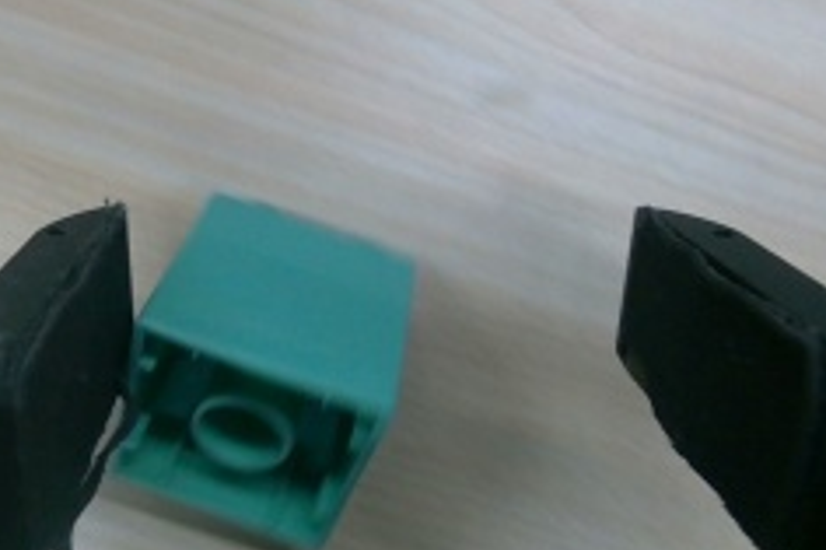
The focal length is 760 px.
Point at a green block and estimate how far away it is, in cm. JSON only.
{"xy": [278, 345], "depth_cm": 10.1}
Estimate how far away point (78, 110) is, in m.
0.12
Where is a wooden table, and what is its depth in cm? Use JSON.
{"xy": [705, 8], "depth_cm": 13.6}
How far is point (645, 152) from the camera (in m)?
0.13
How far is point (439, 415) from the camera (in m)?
0.12
